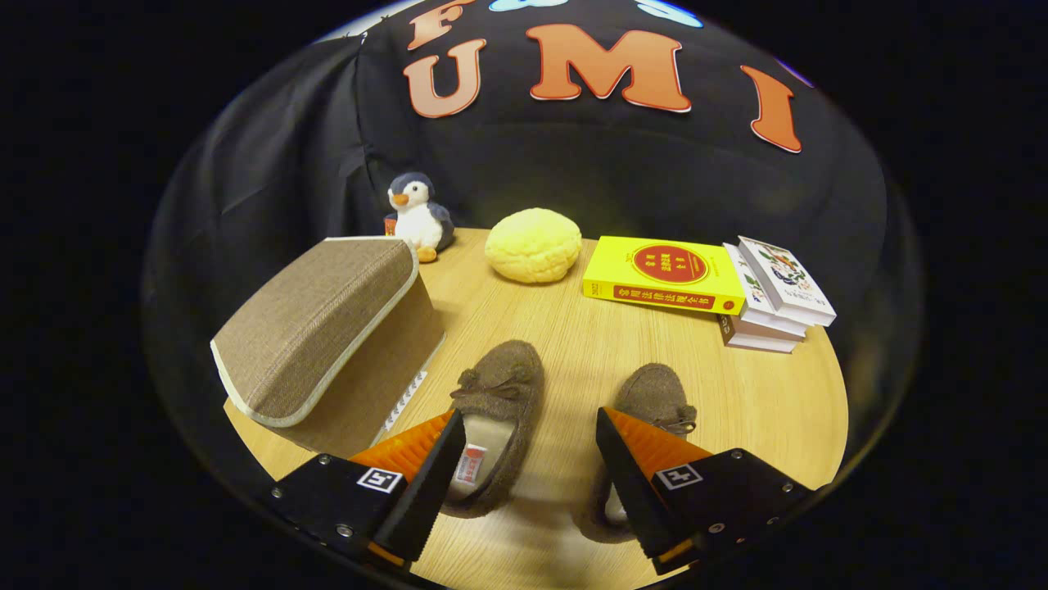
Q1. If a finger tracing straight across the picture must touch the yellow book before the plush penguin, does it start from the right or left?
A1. right

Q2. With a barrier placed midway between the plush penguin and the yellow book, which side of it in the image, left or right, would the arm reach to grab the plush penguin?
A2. left

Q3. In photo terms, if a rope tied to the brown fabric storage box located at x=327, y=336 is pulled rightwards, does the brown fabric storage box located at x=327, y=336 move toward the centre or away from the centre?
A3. toward the centre

